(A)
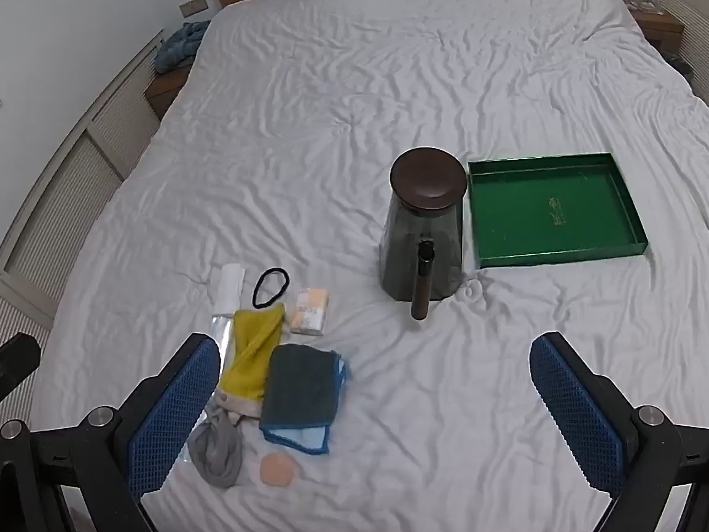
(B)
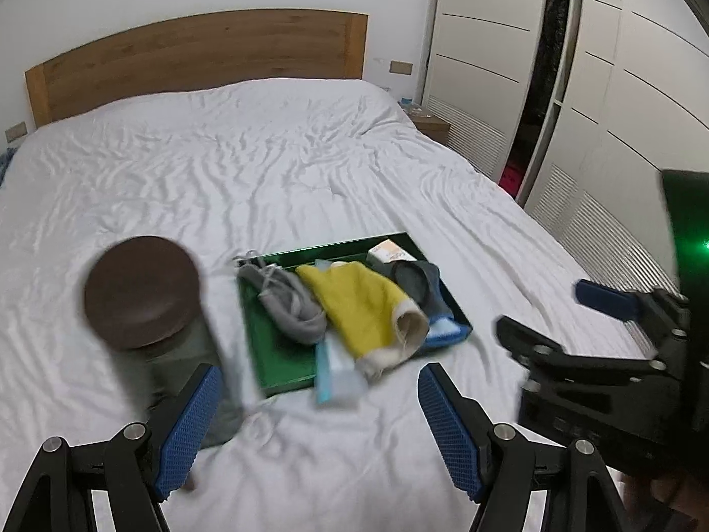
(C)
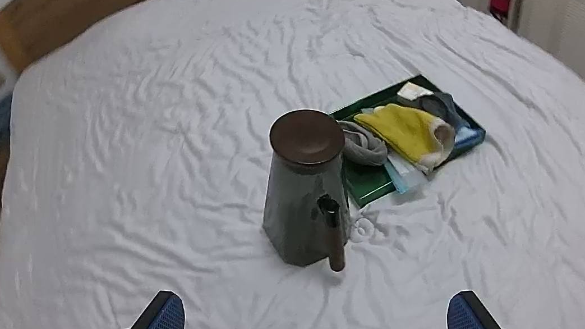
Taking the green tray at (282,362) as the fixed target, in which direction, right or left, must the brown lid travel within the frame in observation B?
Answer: Right.
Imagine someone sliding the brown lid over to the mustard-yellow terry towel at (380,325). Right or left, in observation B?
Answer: Right.
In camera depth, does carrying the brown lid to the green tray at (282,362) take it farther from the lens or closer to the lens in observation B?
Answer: Farther.
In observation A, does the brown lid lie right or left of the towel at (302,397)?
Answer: Right.
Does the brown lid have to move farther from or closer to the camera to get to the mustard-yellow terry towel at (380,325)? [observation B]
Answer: Farther.
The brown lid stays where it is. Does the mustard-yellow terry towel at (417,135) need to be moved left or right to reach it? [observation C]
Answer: Left.
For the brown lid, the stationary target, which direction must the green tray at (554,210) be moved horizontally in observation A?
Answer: Left.
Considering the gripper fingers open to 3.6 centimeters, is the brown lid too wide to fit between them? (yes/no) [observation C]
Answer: Yes.
